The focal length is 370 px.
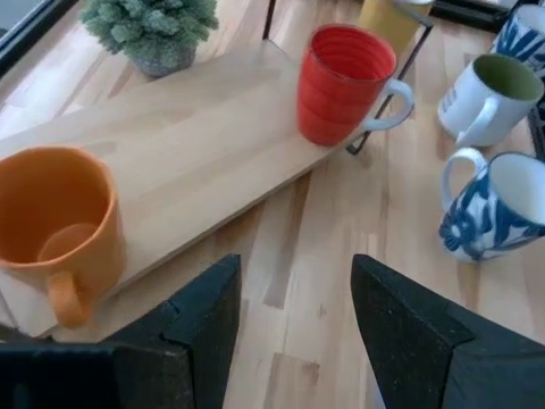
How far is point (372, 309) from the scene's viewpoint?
8.9 centimetres

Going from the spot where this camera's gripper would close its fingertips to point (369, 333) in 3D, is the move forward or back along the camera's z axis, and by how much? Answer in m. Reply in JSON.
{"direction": "back", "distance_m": 0.019}

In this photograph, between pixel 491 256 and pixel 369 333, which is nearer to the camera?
pixel 369 333

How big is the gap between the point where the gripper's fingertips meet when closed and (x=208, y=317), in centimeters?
4.8

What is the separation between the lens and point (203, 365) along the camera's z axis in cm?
6.3

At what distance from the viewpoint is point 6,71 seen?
0.457 meters

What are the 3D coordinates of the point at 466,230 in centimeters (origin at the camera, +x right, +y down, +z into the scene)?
(20.0, 2.6, 38.0)

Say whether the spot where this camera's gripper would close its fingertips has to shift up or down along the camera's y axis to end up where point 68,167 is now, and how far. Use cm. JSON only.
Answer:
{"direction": "up", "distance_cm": 4.6}

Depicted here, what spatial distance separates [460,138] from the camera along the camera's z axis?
48.1cm

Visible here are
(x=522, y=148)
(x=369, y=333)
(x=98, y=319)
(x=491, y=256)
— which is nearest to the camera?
(x=369, y=333)

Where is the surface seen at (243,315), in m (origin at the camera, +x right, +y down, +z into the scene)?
(-0.028, 0.104, 0.345)

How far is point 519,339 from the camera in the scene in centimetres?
6.1

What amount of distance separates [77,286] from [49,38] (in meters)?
0.441

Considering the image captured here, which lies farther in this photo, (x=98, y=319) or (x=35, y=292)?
(x=98, y=319)

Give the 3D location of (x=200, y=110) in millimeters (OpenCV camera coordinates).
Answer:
(-82, -106, 415)

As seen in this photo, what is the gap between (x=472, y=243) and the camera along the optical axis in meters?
0.380

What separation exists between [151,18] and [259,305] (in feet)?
1.054

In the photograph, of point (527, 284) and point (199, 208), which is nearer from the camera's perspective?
point (199, 208)

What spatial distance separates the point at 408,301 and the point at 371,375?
30.0 centimetres

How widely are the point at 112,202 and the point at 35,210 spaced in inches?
3.43

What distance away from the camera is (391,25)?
0.512 metres

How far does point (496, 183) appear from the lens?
35.7 centimetres

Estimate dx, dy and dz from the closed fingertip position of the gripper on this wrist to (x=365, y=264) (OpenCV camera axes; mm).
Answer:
(16, -4, -12)

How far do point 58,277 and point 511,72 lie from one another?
1.873ft

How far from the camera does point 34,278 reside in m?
0.210

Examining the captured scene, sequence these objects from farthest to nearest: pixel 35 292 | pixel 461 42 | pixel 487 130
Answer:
1. pixel 461 42
2. pixel 487 130
3. pixel 35 292
